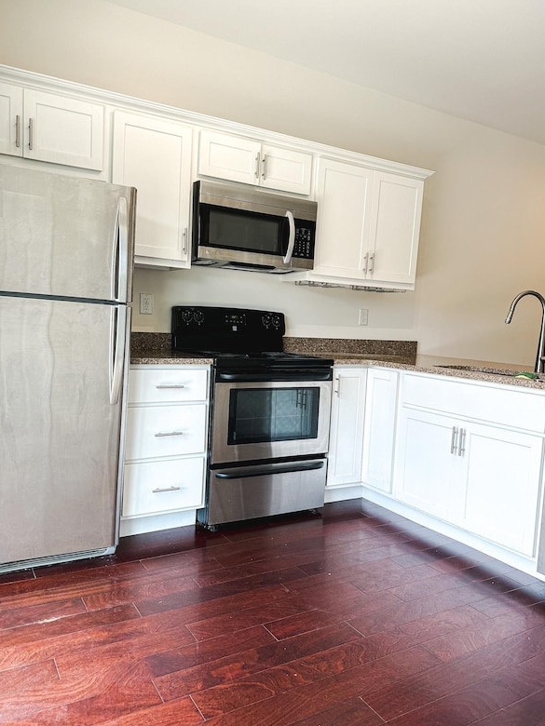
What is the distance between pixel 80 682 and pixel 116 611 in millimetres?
401

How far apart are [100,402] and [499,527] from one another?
184cm

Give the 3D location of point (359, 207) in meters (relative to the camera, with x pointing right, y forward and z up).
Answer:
(0.52, 3.36, 0.94)

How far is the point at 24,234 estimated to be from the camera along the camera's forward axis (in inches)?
83.5

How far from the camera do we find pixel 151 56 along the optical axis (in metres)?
3.05

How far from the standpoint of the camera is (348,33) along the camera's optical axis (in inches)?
121

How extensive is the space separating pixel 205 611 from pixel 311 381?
1363mm

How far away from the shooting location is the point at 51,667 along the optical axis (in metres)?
1.68

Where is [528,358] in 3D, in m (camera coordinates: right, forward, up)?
(2.21, 4.79, 0.04)

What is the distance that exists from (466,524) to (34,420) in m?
2.00

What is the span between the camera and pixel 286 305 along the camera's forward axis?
360 centimetres

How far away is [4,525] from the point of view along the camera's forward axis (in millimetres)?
2201

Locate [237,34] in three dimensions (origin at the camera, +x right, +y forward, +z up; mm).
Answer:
(-198, 3175, 1848)

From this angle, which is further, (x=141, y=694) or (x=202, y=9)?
(x=202, y=9)

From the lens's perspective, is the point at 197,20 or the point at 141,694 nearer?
the point at 141,694

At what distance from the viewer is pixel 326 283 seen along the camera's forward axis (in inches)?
132

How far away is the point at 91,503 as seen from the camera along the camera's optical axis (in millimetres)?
2367

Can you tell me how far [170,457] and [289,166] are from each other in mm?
1708

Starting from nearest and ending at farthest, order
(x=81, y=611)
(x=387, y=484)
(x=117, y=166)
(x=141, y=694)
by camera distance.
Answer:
(x=141, y=694), (x=81, y=611), (x=117, y=166), (x=387, y=484)

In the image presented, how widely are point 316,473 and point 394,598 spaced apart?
1000mm

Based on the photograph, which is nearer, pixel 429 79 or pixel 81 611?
pixel 81 611

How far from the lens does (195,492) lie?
9.11ft

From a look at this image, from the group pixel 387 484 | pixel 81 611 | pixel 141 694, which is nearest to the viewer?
pixel 141 694
